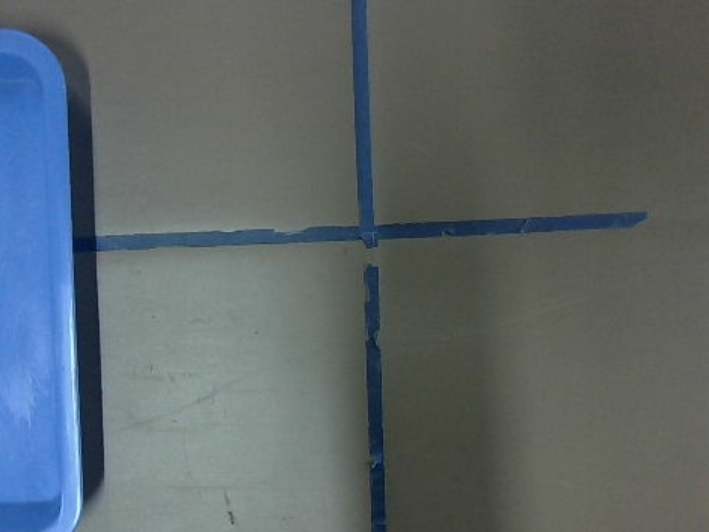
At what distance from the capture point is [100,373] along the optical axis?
0.465 metres

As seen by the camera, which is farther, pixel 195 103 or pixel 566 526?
pixel 566 526

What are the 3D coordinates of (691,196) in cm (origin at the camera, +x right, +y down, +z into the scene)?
(22.5, -4.6, 48.3)

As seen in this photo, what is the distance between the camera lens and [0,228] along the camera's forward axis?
45.4 cm

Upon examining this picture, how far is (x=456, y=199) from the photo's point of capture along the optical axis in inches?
18.64

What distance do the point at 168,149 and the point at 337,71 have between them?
123 millimetres

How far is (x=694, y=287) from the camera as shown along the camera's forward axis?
48.8cm

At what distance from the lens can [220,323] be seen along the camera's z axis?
46.9cm

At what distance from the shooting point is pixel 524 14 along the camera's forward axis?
18.47 inches

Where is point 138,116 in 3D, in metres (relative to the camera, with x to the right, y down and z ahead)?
(-0.143, -0.098, 0.457)

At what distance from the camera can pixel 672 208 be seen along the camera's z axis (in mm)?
483

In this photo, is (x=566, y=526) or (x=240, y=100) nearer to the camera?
(x=240, y=100)

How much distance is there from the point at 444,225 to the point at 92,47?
0.849 feet

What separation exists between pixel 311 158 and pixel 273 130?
0.031 metres

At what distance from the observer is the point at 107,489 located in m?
0.470

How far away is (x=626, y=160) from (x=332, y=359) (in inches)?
9.33

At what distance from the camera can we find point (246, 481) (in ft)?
1.562

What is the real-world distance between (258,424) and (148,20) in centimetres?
27.8

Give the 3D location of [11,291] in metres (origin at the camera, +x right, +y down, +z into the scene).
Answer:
(-0.231, 0.017, 0.456)

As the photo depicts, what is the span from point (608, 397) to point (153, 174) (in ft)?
1.133
